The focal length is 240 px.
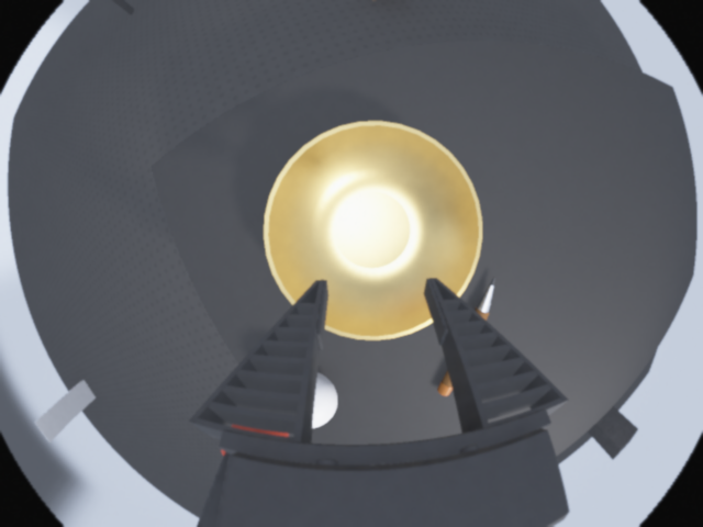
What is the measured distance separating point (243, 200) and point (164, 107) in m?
1.36

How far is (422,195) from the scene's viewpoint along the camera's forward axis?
182 mm

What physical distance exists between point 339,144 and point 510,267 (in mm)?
197

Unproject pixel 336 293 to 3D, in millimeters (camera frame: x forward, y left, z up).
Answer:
(189, 12, -24)

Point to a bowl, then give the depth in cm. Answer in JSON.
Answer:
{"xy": [372, 226], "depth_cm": 19.3}

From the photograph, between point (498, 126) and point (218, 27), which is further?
point (218, 27)

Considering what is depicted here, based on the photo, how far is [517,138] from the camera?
0.593 ft

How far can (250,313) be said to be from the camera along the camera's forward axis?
21.0cm

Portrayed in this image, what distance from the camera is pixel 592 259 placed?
0.693 feet

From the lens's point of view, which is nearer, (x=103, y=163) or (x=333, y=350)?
(x=333, y=350)

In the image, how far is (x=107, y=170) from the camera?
0.87 metres

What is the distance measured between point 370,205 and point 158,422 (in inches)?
95.67

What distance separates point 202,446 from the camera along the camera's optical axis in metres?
1.32

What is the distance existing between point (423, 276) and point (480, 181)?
0.338 feet

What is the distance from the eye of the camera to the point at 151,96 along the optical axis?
31.39 inches

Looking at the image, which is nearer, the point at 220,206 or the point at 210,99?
the point at 220,206

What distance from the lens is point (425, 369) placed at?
0.23 metres

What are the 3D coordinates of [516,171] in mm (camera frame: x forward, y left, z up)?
(188, -163, 90)
